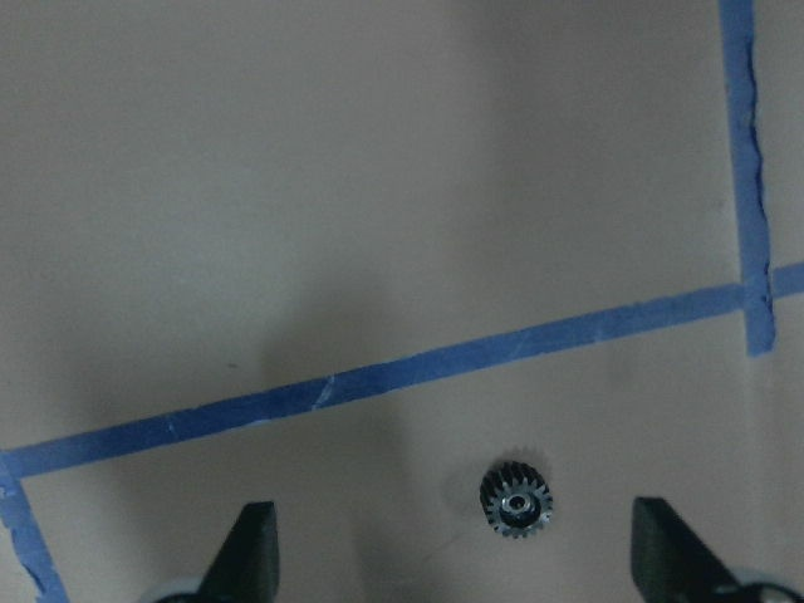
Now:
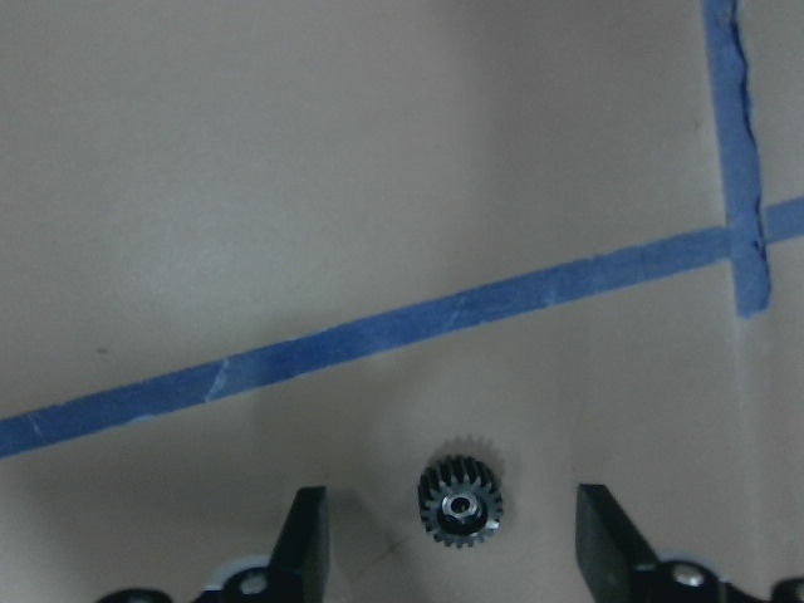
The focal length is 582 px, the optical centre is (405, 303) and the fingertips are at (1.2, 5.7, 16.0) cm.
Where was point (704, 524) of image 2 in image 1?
[715, 527]
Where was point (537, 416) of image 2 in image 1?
[581, 431]
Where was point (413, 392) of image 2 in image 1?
[482, 408]
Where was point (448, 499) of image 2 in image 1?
[507, 497]
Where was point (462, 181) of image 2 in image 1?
[531, 238]
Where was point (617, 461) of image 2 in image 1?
[646, 471]
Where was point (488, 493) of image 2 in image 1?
[542, 493]
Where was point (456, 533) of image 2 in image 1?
[515, 525]
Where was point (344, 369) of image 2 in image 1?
[427, 388]
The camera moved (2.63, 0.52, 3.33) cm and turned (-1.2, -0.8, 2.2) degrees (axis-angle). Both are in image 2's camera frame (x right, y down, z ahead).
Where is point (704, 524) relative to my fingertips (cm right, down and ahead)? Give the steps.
In image 1: (715, 527)
Lens distortion: small
With the camera's turn undone = (715, 527) rotated by (1.2, 0.8, -2.2) degrees = (731, 503)
Shift in x = 731 − 704 = 27 px
Pixels from centre = 731 − 405 = 326 px
Depth = (focal length × move right − pixels from centre × move ahead) ÷ shift = (582 × 2.63 − 326 × 3.33) ÷ 27 = (1530.66 − 1085.58) ÷ 27 = 445.08 ÷ 27 = 16.5 cm
Right of the camera = (x − centre x) × depth ÷ focal length = (704 − 405) × 16.5 ÷ 582 = 8.5 cm
Down from the camera = (y − centre y) × depth ÷ focal length = (524 − 303) × 16.5 ÷ 582 = 6.3 cm
Offset = (right, down, depth) − fingertips = (8.5, 6.3, 16.5) − (1.2, 5.7, 16.0) = (7.3, 0.6, 0.5) cm
Would the fingertips close on that exact spot? no
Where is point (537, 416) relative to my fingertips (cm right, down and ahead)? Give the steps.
In image 1: (581, 431)
Lens distortion: small
With the camera's turn undone = (581, 431) rotated by (1.2, 0.8, -2.2) degrees = (594, 412)
Shift in x = 594 − 537 = 57 px
Pixels from centre = 594 − 405 = 189 px
Depth = (focal length × move right − pixels from centre × move ahead) ÷ shift = (582 × 2.63 − 189 × 3.33) ÷ 57 = (1530.66 − 629.37) ÷ 57 = 901.29 ÷ 57 = 15.8 cm
Right of the camera = (x − centre x) × depth ÷ focal length = (537 − 405) × 15.8 ÷ 582 = 3.6 cm
Down from the camera = (y − centre y) × depth ÷ focal length = (416 − 303) × 15.8 ÷ 582 = 3.1 cm
Offset = (right, down, depth) − fingertips = (3.6, 3.1, 15.8) − (1.2, 5.7, 16.0) = (2.4, -2.6, -0.2) cm
Would the fingertips close on that exact spot? no
